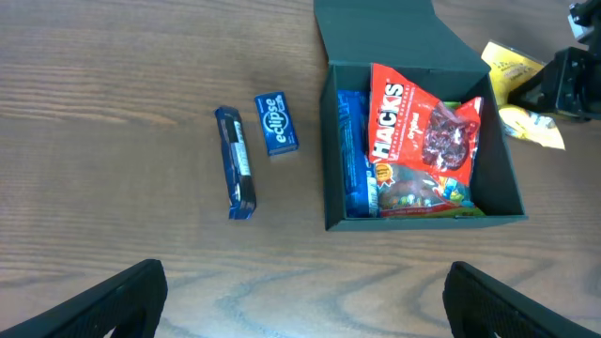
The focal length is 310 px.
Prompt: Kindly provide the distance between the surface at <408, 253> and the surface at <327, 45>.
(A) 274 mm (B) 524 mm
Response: (A)

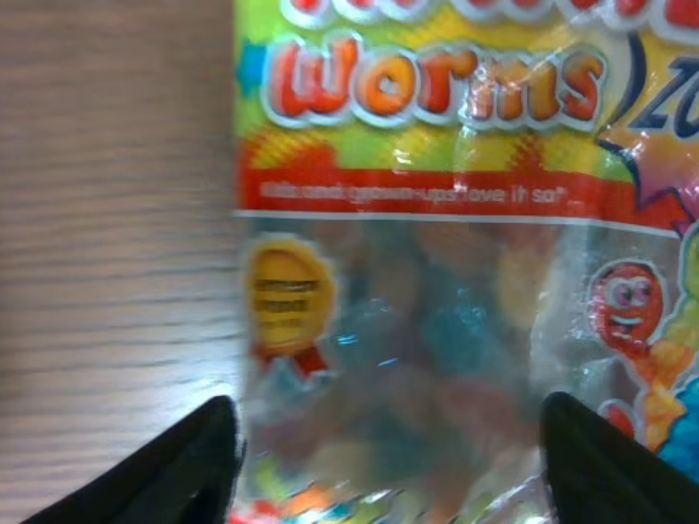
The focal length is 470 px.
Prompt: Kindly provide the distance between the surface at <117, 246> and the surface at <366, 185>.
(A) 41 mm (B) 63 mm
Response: (B)

